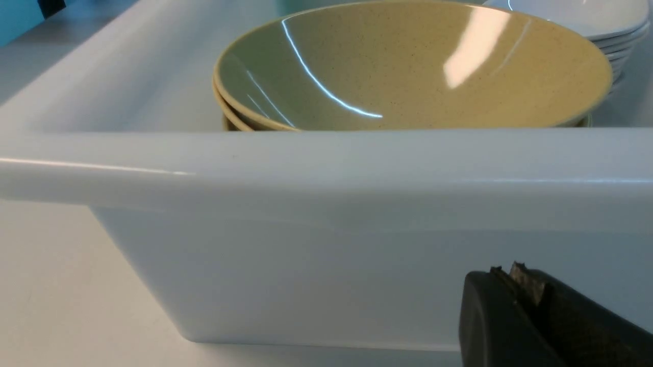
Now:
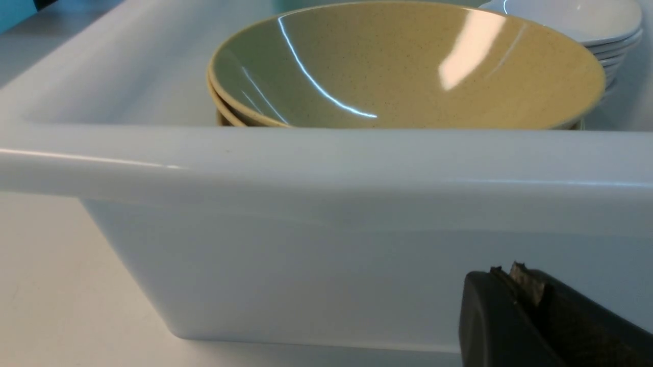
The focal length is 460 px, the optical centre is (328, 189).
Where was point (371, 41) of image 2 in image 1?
[375, 40]
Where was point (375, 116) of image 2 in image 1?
[381, 116]
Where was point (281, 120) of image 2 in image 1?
[287, 123]
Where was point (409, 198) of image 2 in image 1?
[415, 200]
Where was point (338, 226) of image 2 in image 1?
[345, 229]
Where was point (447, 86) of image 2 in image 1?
[452, 84]
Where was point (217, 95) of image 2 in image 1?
[223, 99]
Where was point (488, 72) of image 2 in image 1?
[494, 69]
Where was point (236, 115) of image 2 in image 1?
[242, 119]
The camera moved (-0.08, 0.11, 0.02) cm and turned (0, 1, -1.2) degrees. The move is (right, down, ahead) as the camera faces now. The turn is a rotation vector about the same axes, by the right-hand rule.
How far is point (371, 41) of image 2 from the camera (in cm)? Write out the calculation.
Same point in image 1: (375, 40)
Lens distortion: small
With the camera's turn undone = (375, 40) rotated by (0, -1, 1.2) degrees = (370, 41)
Shift in x = 370 - 371 = -1 px, too small to triangulate
Depth by eye ≈ 36.0 cm
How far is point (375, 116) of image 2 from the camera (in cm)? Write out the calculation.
Same point in image 1: (381, 116)
Lens distortion: small
With the camera's turn undone = (381, 116) rotated by (0, -1, 1.2) degrees = (374, 117)
Shift in x = 374 - 375 = -1 px, too small to triangulate
Depth by eye ≈ 35.2 cm
